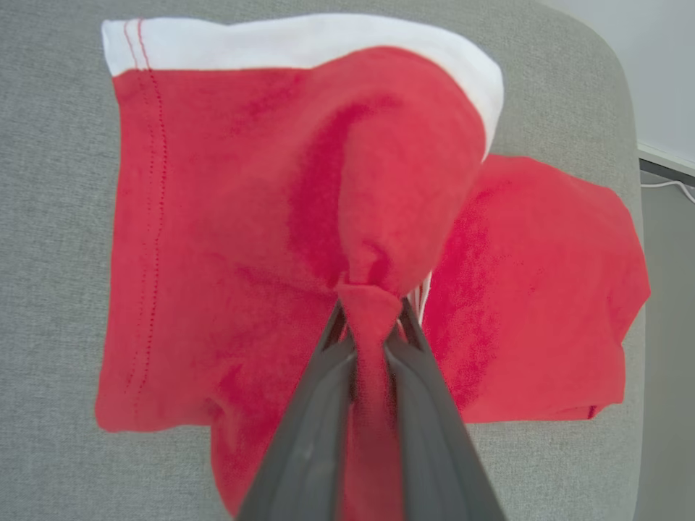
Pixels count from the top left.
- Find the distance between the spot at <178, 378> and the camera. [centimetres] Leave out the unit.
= 17.4
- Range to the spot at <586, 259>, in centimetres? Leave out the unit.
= 19.9
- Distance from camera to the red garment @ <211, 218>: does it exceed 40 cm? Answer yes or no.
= No
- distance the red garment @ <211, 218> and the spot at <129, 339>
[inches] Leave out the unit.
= 2.7
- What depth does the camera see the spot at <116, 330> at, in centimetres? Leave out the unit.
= 17.7
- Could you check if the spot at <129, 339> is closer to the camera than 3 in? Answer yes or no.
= No
